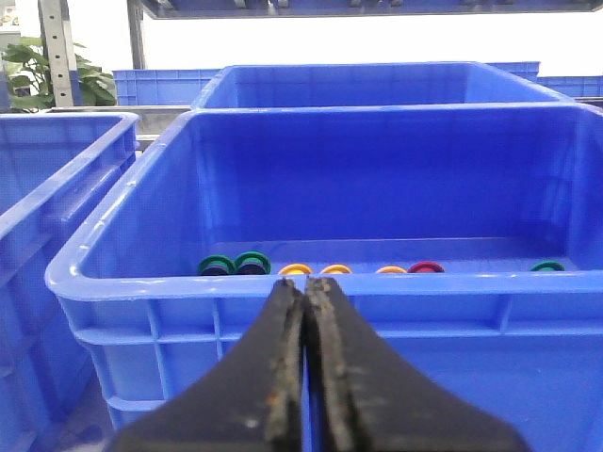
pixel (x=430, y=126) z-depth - 489 mm
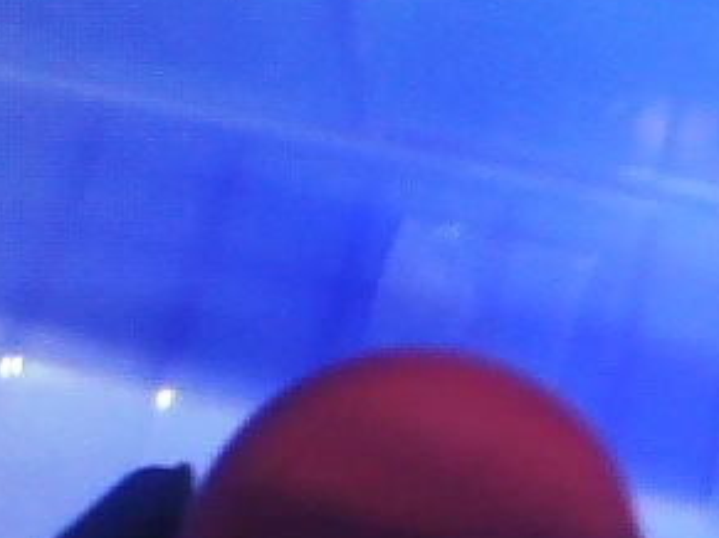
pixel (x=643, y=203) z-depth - 179 mm
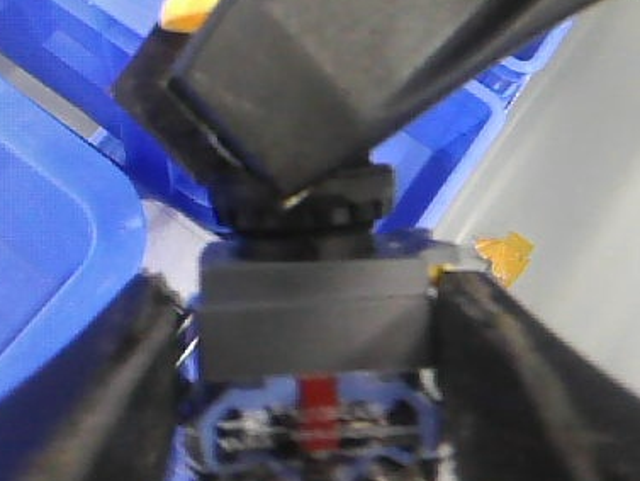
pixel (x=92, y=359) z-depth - 90 mm
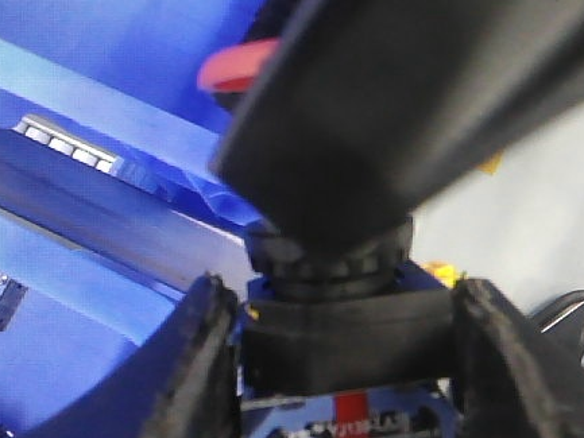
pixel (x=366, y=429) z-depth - 94 mm
